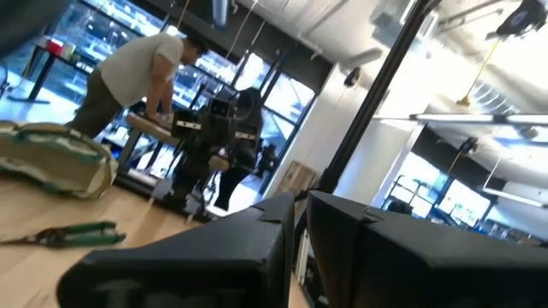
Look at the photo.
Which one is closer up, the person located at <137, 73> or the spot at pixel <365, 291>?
the spot at pixel <365, 291>
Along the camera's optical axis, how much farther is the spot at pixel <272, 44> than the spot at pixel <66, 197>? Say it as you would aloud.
four hundred thirty-five centimetres
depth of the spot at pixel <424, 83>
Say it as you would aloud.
three hundred ninety-four centimetres
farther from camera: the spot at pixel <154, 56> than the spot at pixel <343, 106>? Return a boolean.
false
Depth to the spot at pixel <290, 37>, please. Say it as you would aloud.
four hundred ninety-two centimetres
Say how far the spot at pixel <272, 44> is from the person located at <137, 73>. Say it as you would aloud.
three hundred forty-five centimetres
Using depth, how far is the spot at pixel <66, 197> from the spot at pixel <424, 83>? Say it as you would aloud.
four hundred thirty-nine centimetres
